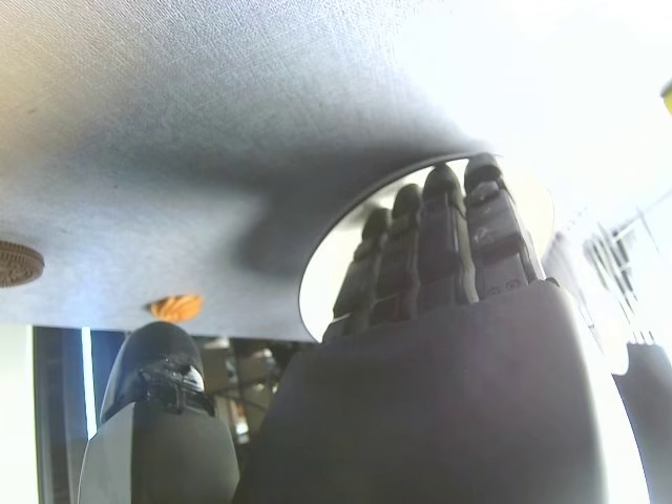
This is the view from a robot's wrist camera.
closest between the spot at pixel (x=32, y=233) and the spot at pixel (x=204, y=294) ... spot at pixel (x=32, y=233)
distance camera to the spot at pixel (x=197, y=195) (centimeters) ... 16.5
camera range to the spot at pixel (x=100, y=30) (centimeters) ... 8.3
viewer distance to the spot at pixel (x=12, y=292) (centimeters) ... 20.0
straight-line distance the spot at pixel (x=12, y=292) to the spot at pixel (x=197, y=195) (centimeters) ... 14.3
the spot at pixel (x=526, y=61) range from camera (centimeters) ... 14.6
